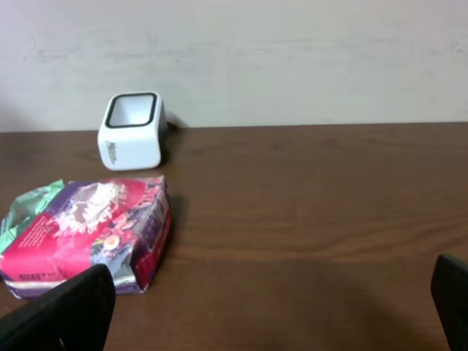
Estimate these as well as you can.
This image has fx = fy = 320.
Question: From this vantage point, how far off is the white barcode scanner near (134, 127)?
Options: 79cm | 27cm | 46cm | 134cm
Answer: 46cm

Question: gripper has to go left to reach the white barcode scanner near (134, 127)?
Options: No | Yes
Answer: Yes

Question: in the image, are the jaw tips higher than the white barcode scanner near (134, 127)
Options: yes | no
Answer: no

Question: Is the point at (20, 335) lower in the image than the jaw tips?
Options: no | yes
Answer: yes

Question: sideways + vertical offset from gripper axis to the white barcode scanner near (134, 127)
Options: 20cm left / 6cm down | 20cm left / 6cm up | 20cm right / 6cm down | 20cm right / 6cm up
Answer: 20cm left / 6cm down

